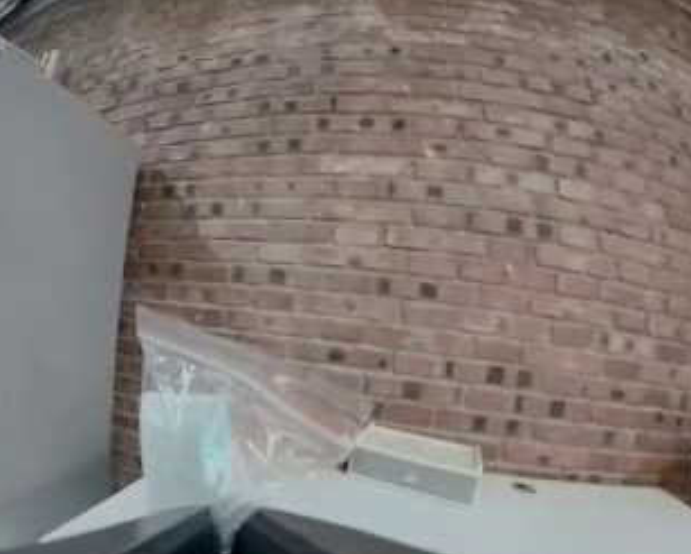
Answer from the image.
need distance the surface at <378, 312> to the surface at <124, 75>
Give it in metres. It's about 1.151 m.
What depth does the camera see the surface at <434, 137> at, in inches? I'd estimate 34.7 in.
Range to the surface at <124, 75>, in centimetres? Looks like 95.7 cm.
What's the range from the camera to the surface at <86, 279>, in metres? The surface at <86, 279> sits about 0.639 m away.
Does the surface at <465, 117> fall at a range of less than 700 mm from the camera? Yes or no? no
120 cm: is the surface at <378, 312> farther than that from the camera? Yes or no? no
